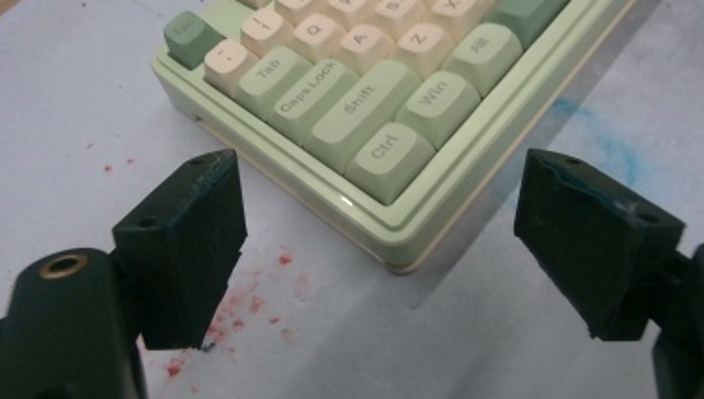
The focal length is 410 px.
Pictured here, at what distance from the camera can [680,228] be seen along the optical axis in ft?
0.223

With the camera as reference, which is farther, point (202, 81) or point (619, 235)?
point (202, 81)

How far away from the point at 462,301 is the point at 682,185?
7.4 centimetres

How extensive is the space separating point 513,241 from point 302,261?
2.71 inches

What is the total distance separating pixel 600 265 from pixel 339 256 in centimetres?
8.0

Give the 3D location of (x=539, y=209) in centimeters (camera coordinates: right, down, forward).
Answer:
(4.4, 0.2, 9.4)

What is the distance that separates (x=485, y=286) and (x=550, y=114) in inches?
2.63

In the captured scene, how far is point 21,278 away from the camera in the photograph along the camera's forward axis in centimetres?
6.9

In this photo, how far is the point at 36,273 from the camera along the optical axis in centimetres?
7.0

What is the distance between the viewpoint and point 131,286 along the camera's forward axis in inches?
2.87

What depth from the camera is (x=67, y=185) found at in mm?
193

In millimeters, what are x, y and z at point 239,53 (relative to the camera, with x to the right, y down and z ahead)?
(-41, -54, 149)

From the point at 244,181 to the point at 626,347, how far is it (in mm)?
138

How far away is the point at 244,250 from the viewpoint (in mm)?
148

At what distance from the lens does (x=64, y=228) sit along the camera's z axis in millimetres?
179

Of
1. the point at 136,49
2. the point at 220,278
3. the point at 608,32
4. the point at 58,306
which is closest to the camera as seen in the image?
the point at 58,306

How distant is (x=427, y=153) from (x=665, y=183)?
0.073 meters

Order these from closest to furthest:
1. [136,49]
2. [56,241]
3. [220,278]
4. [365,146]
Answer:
1. [220,278]
2. [365,146]
3. [56,241]
4. [136,49]

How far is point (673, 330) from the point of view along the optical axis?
0.221 ft

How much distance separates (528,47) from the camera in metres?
0.131

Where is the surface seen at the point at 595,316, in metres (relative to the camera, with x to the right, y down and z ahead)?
(0.049, 0.023, 0.079)

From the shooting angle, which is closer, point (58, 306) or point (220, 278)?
point (58, 306)
